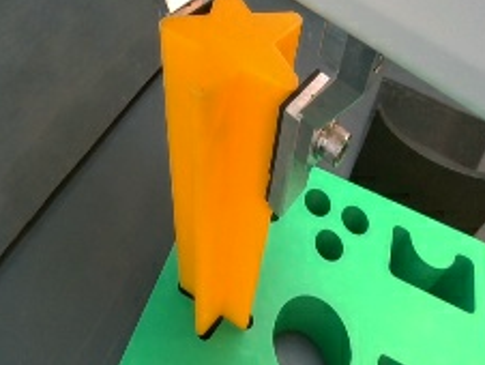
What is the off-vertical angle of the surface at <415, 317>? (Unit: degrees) 89
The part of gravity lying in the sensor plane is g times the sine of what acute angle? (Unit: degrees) 42
